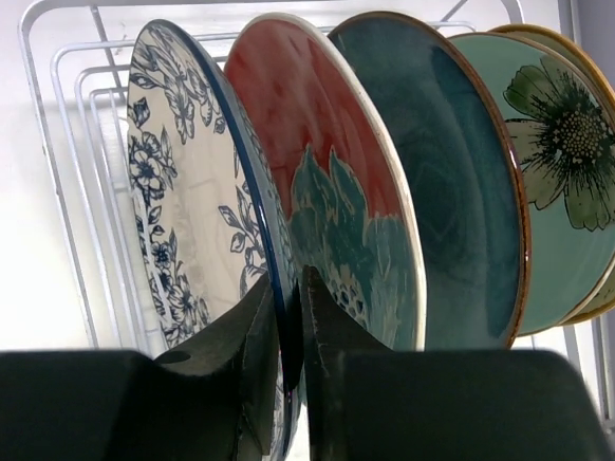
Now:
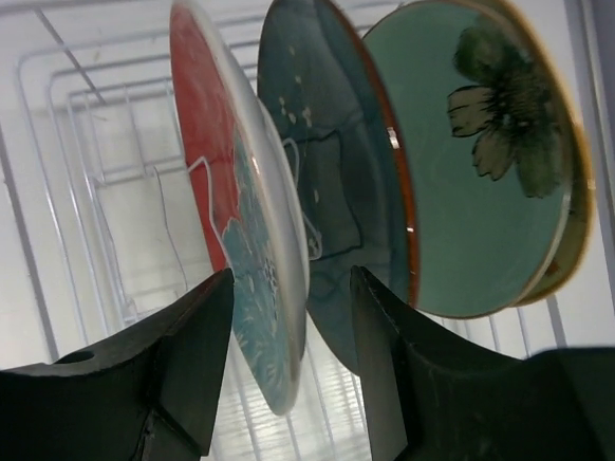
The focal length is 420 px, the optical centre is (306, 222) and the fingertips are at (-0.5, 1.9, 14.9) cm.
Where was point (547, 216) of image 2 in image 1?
[599, 249]
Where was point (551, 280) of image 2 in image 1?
[595, 305]
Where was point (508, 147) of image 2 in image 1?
[557, 180]
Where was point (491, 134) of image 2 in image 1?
[540, 166]
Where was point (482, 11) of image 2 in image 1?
[547, 52]
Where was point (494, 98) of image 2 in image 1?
[546, 133]
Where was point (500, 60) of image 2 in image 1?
[560, 100]
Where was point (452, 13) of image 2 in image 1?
[513, 50]
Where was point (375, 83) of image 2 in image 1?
[500, 126]
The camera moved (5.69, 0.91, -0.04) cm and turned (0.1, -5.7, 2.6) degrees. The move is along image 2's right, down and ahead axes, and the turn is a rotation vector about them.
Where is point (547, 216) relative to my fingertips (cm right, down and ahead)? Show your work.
Same point in image 1: (599, 249)
Lens distortion: small
With the camera's turn undone = (599, 249) rotated by (-0.1, 5.7, -2.6) degrees = (667, 237)
Parallax in x = 667 - 547 = 120 px
Pixels from centre = 667 - 306 = 361 px
Depth = (focal length × move right - pixels from centre × move ahead) / parallax = (420 × 5.69 - 361 × (-0.04)) / 120 = (2389.8 - (-14.44)) / 120 = 2404.24 / 120 = 20.0 cm
Right of the camera ≈ 11.7 cm
Down from the camera ≈ -0.3 cm
From the fingertips = (right, down, depth) - fingertips = (11.7, -0.3, 20.0) - (-0.5, 1.9, 14.9) = (12.2, -2.2, 5.1) cm
Between the fingers? no
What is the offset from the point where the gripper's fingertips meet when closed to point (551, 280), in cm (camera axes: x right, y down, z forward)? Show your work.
Same point in image 1: (595, 305)
Lens distortion: small
With the camera's turn undone = (595, 305) rotated by (-0.1, 5.7, -2.6) degrees = (665, 297)
Parallax in x = 665 - 551 = 114 px
Pixels from centre = 665 - 306 = 359 px
Depth = (focal length × move right - pixels from centre × move ahead) / parallax = (420 × 5.69 - 359 × (-0.04)) / 114 = (2389.8 - (-14.36)) / 114 = 2404.16 / 114 = 21.1 cm
Right of the camera ≈ 12.5 cm
Down from the camera ≈ 2.9 cm
From the fingertips = (right, down, depth) - fingertips = (12.5, 2.9, 21.1) - (-0.5, 1.9, 14.9) = (13.0, 1.0, 6.2) cm
Between the fingers? no
